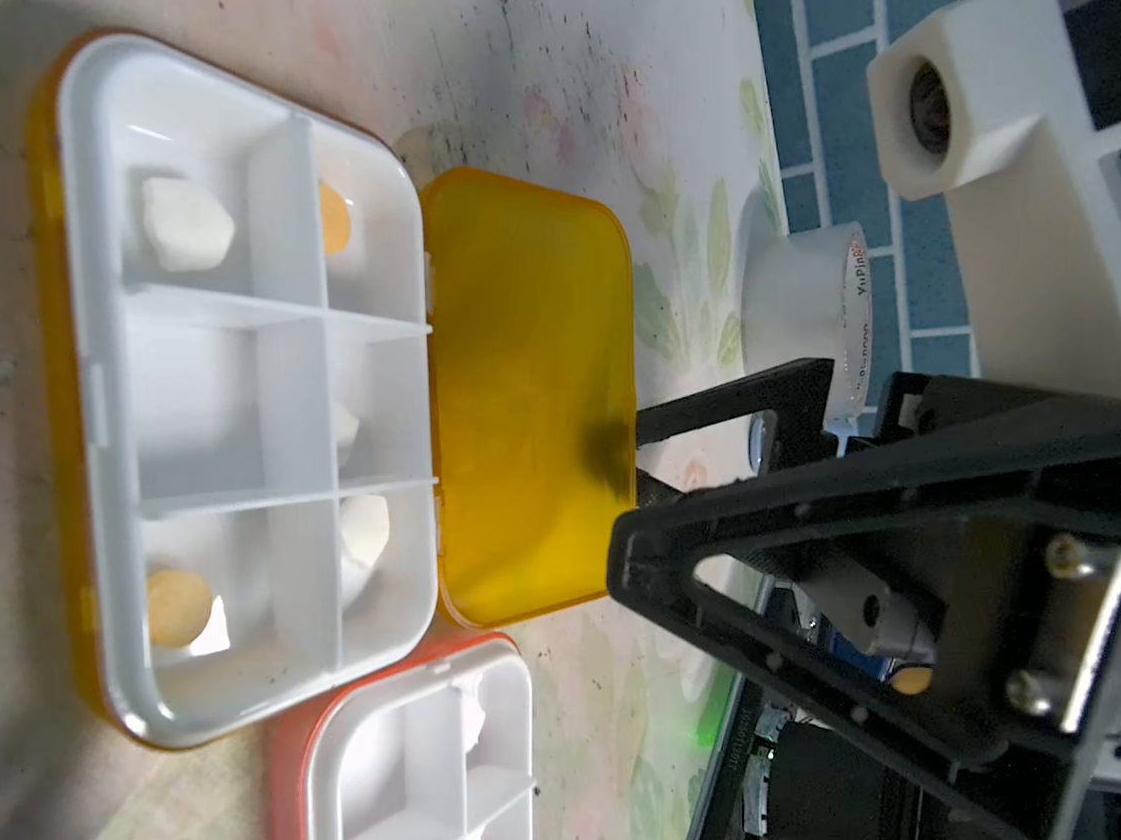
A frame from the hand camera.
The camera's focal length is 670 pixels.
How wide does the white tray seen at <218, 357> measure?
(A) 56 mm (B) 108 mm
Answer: A
